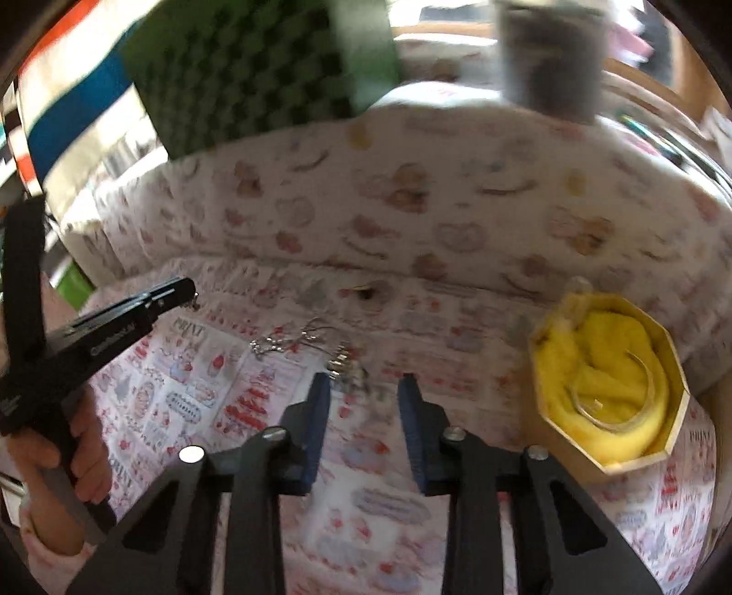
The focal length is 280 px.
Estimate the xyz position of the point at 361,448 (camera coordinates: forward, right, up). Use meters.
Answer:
(0.155, -0.002, -0.084)

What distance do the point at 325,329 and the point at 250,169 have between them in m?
0.142

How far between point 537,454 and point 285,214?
23.3cm

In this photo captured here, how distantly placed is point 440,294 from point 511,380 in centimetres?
8.7

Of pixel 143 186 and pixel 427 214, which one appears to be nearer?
pixel 427 214

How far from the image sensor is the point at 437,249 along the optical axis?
20.1 cm

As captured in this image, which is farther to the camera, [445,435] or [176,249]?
[176,249]

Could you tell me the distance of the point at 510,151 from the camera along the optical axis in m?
0.123

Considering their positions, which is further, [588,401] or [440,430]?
[588,401]

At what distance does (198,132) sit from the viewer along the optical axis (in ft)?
0.473

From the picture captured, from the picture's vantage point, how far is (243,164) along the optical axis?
0.187 meters

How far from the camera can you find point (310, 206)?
0.207 m

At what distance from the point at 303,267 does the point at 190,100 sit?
182 mm

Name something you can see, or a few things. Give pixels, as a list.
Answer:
- yellow-lined box (609, 389)

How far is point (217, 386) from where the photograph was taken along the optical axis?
19.6 centimetres

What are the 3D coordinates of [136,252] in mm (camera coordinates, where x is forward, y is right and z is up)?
(373, -409, 101)

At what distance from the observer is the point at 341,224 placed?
21.4cm

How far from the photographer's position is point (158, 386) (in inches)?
7.83
